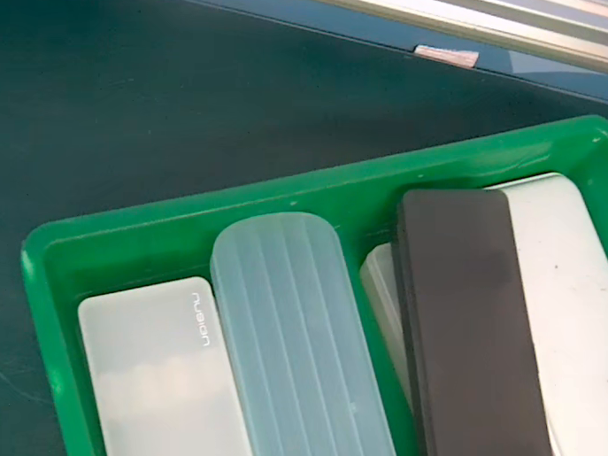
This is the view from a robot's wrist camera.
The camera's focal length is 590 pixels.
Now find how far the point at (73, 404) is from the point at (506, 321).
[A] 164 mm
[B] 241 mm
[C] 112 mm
[B] 241 mm
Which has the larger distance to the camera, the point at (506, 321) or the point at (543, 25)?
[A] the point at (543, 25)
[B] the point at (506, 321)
[A] the point at (543, 25)
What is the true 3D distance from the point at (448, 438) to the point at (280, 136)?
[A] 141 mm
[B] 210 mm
[B] 210 mm
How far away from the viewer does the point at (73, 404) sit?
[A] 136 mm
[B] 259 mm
[B] 259 mm
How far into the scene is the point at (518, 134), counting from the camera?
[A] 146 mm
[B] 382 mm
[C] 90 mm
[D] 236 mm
[B] 382 mm
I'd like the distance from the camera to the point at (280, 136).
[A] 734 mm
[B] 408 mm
[B] 408 mm
